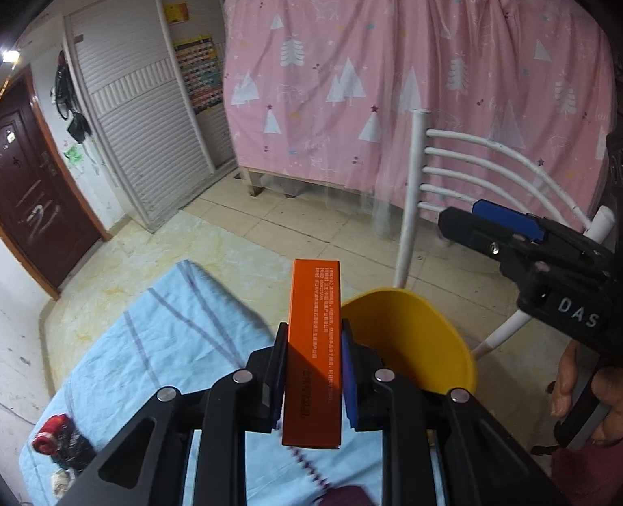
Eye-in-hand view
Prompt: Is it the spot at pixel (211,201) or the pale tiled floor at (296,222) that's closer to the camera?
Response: The pale tiled floor at (296,222)

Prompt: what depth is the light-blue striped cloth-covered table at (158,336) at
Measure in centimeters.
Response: 22 cm

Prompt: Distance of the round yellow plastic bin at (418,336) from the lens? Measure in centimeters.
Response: 37 cm

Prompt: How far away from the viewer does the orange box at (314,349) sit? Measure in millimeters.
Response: 99 mm

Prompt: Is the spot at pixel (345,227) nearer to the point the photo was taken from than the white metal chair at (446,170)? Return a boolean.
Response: False

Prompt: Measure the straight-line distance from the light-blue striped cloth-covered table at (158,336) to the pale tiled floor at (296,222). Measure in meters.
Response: 1.31 m

